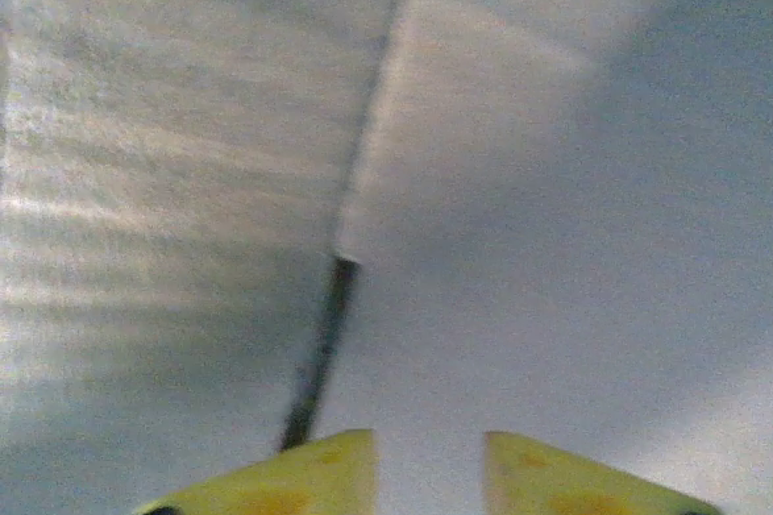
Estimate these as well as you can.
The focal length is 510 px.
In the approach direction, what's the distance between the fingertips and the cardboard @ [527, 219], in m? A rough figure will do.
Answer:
0.06
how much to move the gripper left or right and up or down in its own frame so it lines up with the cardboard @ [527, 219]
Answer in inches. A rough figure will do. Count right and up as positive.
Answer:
1, 1
